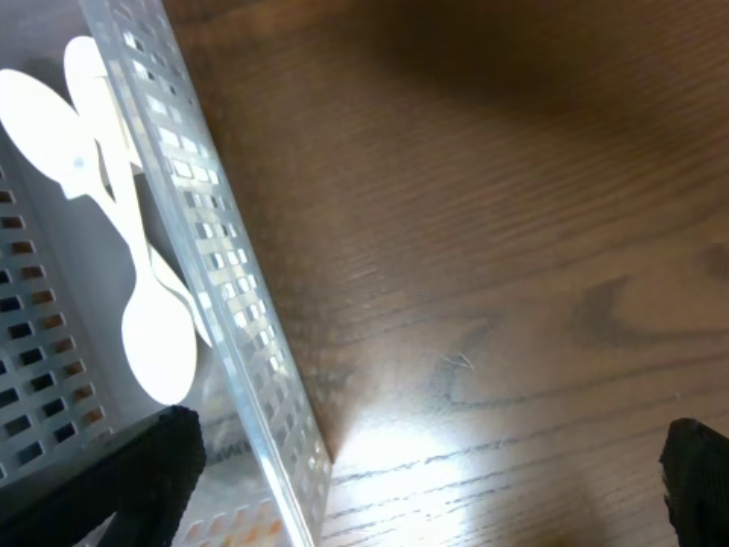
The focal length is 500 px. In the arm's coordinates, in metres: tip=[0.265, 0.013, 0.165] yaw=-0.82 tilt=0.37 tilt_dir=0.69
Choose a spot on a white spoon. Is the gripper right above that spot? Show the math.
White spoon: at (43, 123)
Spot straight below the gripper: (422, 314)
Offset right in the image ≈ -0.189 m
Offset up in the image ≈ 0.097 m
Image right, in the arm's axes = (cos(yaw), sin(yaw)) = (cos(-0.82), sin(-0.82)) = (0.682, -0.731)
Image up, in the arm's axes = (-sin(yaw), cos(yaw)) = (0.731, 0.682)
Move = offset right · image right + offset up · image up = -0.189 · (0.682, -0.731) + 0.097 · (0.731, 0.682) = (-0.058, 0.204) m
Goal = tip + move = (0.265, 0.013) + (-0.058, 0.204) = (0.207, 0.217) m
Length of the move = √((-0.058)² + 0.204²) = 0.212 m
Lined up (within 0.02 m)? 0.212 ≥ 0.02, so no
